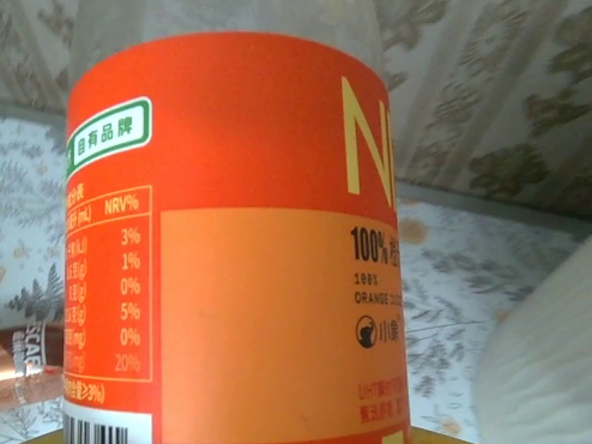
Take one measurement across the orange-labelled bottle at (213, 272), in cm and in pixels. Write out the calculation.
Actual size ≈ 5.4 cm
Opposite edges: (65, 272), (399, 272)
Apparent size = 399 − 65 = 334 px
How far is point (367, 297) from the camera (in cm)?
6.9
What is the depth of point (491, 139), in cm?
40.6
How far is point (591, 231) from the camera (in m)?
0.43
